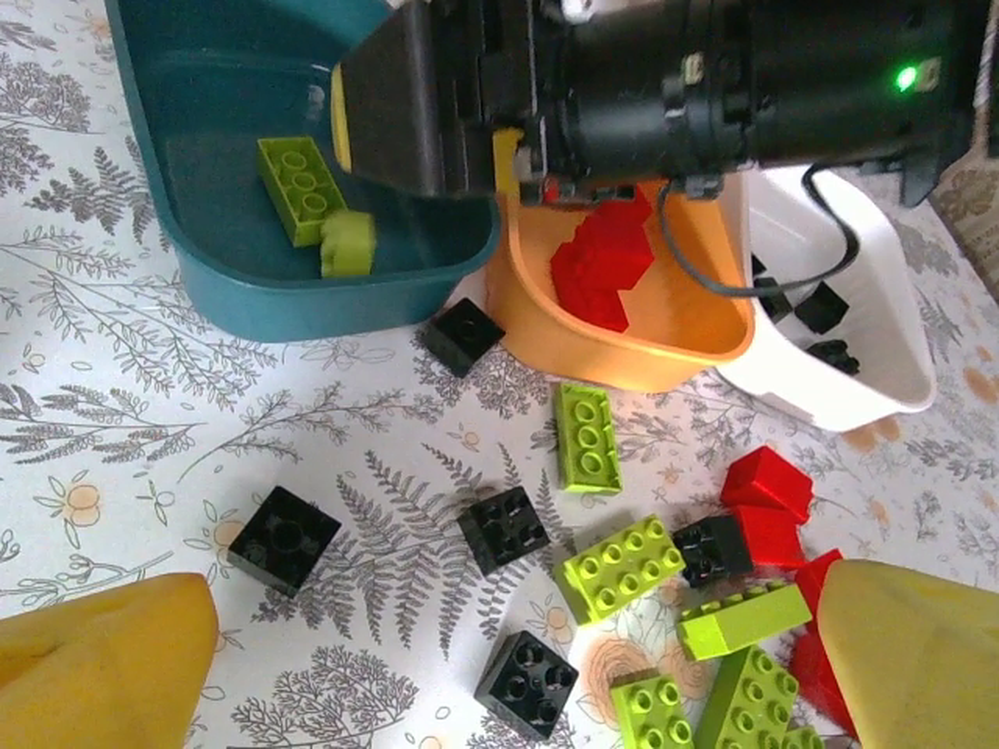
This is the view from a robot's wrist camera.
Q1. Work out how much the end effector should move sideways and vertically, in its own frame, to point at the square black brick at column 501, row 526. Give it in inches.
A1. Left: 0.2 in; down: 4.7 in.

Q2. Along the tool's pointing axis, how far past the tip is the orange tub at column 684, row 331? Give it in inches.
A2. 12.6 in.

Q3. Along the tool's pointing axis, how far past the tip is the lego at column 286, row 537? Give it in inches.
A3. 4.8 in.

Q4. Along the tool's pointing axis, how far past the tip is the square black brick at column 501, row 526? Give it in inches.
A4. 6.2 in.

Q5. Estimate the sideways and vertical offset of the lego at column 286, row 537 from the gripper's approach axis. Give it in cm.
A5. Left: 9.0 cm; down: 9.3 cm.

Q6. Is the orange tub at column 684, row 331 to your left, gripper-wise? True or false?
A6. False.

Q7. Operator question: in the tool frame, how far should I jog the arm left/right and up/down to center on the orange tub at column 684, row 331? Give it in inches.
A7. Right: 4.7 in; down: 3.3 in.

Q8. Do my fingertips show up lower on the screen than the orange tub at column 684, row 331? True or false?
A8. True.

